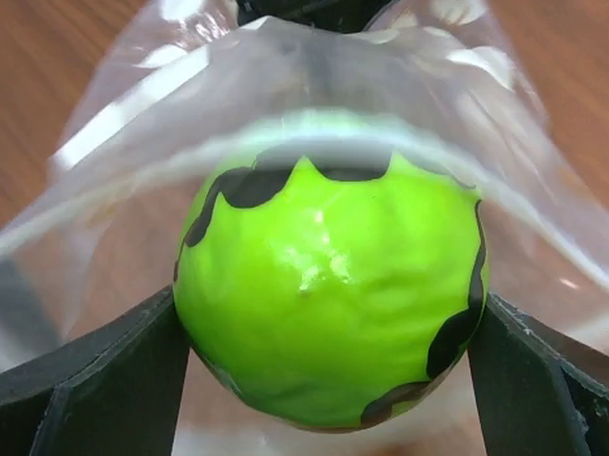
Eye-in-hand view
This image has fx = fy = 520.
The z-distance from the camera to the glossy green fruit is 0.102 meters.
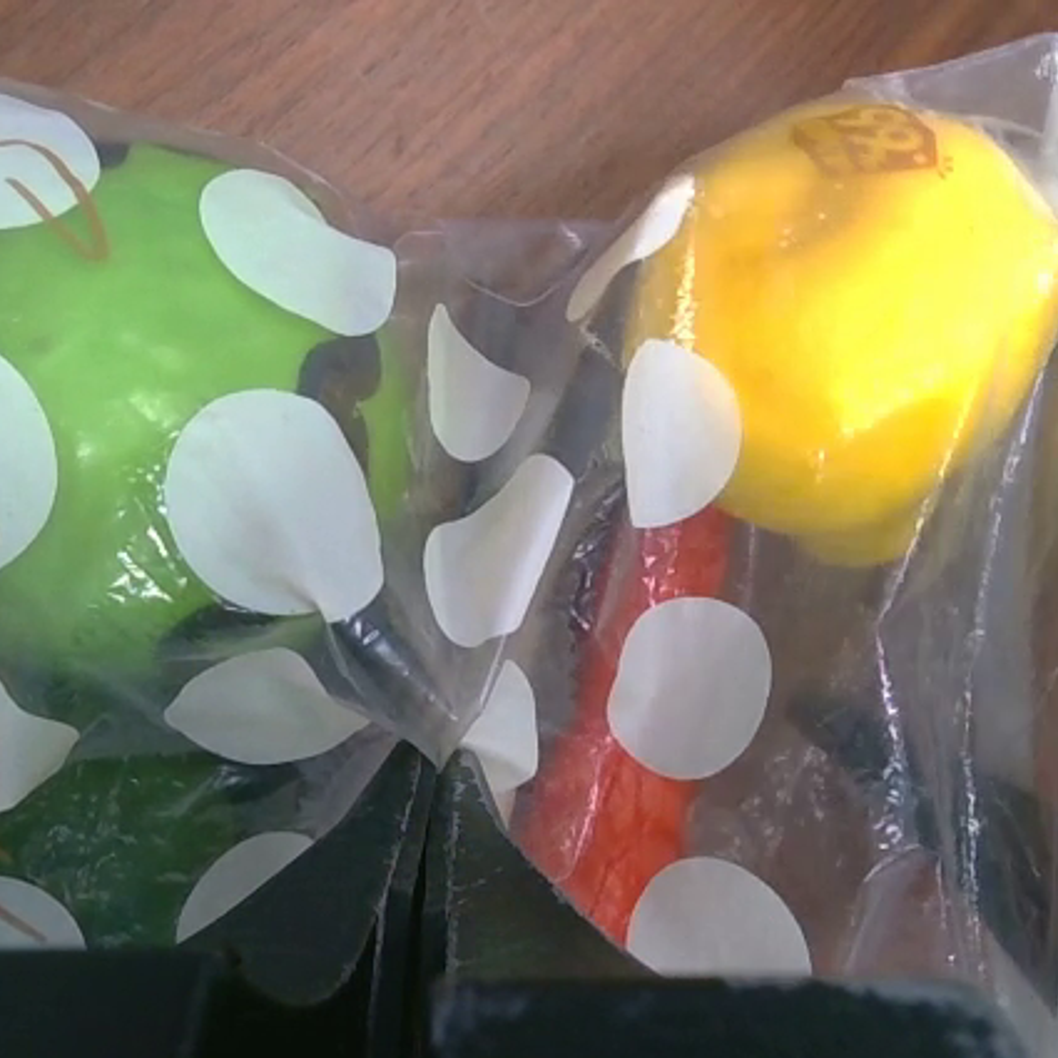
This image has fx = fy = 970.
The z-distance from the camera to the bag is 0.136 meters.
